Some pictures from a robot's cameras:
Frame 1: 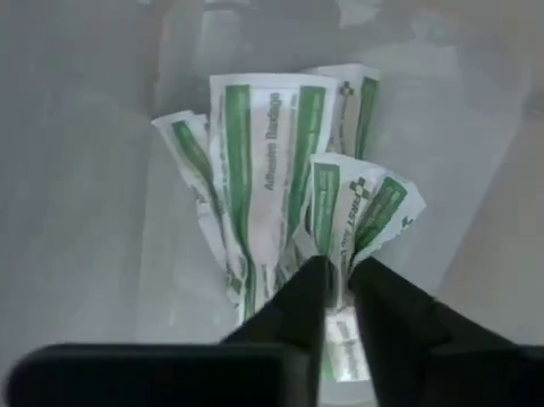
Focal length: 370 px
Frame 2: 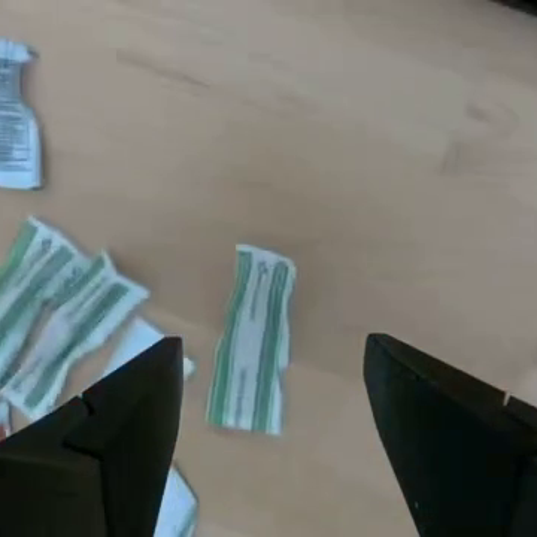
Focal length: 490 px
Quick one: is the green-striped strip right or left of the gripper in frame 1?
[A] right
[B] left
A

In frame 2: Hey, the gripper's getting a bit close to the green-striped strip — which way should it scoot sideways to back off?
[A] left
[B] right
B

